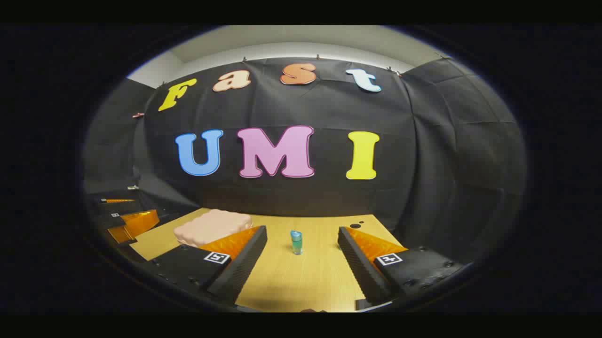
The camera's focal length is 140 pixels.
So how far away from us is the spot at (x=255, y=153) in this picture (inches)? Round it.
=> 25 in
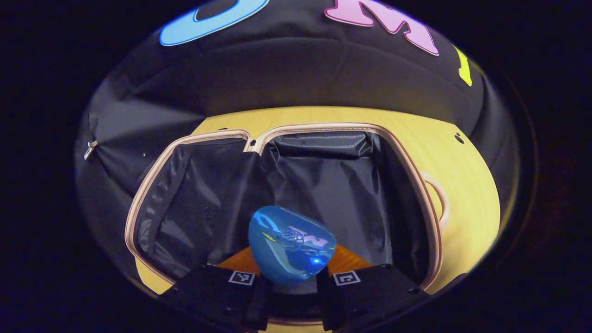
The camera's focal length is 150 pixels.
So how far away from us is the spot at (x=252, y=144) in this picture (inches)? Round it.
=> 9 in
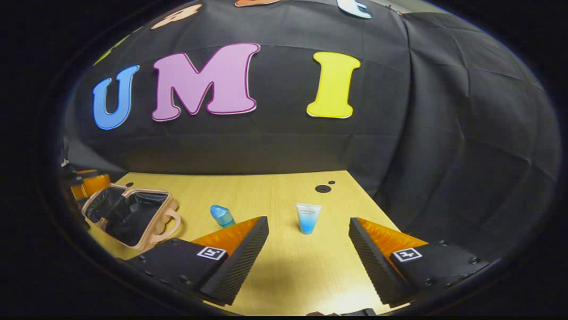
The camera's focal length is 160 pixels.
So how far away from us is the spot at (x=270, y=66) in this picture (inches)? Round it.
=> 15 in
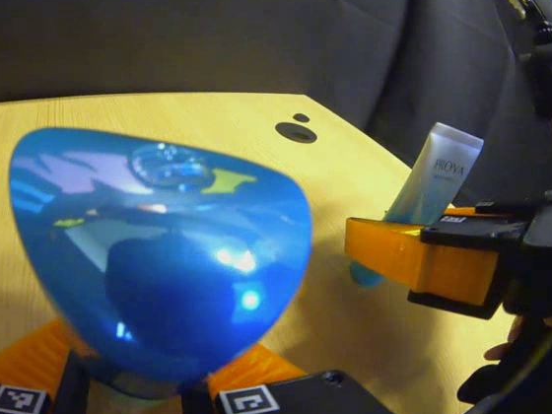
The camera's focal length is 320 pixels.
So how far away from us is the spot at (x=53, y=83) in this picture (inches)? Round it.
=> 11 in
